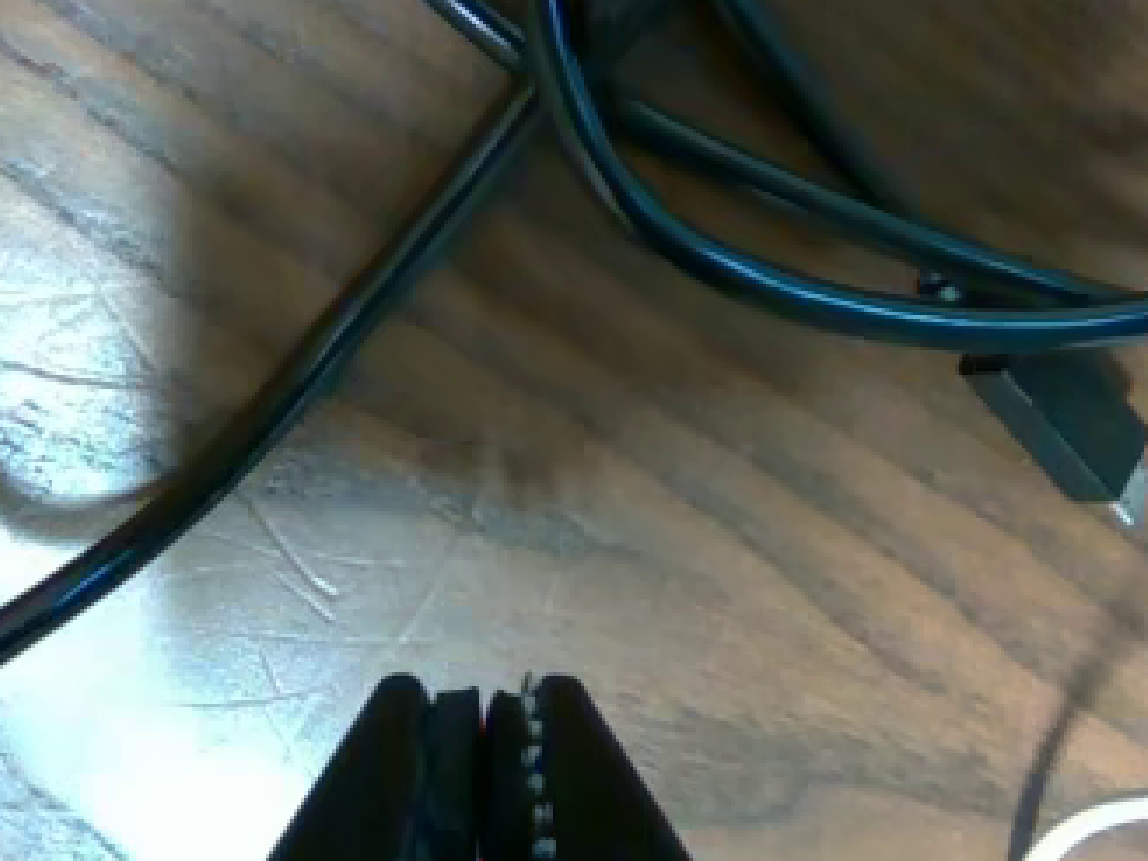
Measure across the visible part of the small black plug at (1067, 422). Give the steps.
True size ≈ 1.3 cm
Endpoints: (1032, 454), (1122, 376)
Size in the image = √((1122 − 1032)² + (454 − 376)²) = 119 px
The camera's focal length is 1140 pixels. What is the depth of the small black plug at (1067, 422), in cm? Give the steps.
Distance from the camera = focal length × true size / size in the image = 1140 × 1.3 / 119 = 12.5 cm
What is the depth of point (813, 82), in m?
0.112
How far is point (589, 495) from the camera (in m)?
0.122
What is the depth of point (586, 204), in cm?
11.5
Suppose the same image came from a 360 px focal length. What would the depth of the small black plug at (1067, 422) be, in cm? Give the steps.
Distance from the camera = focal length × true size / size in the image = 360 × 1.3 / 119 = 3.9 cm
